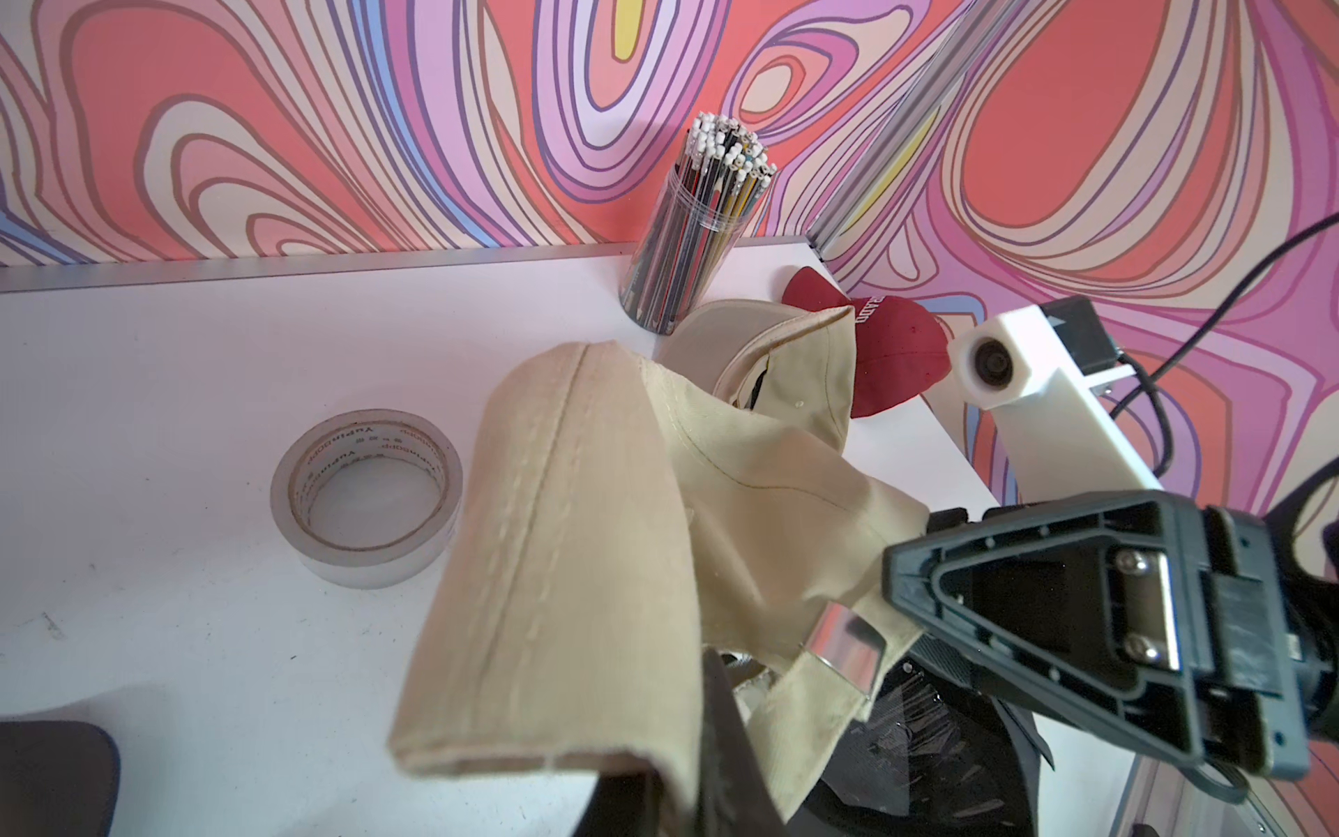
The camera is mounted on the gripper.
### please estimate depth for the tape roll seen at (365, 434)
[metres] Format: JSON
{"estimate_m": 0.306}

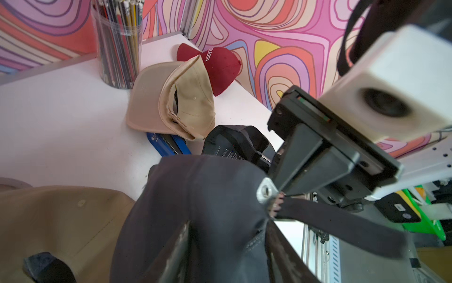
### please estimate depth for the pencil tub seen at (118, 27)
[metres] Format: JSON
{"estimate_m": 0.291}

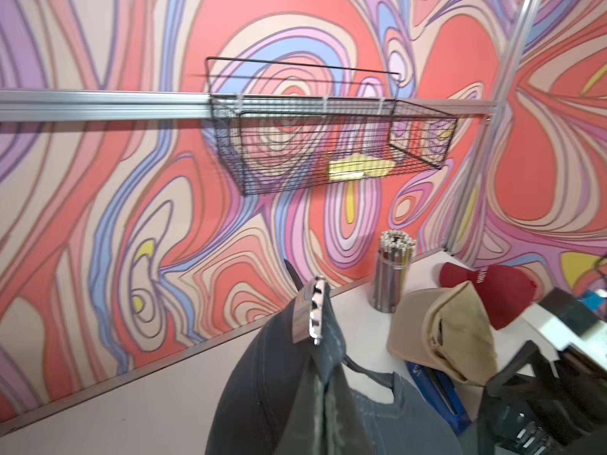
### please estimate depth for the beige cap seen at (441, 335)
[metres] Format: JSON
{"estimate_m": 0.564}

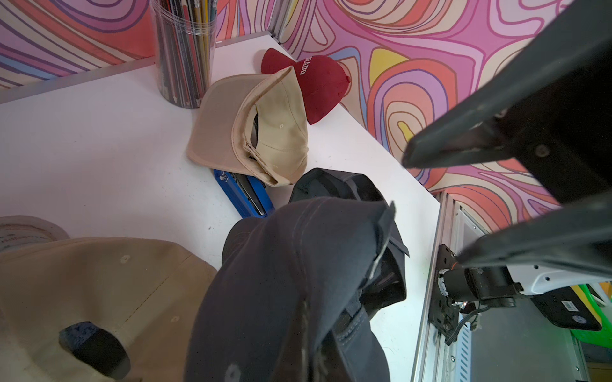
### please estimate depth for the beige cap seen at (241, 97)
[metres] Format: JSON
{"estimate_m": 0.381}

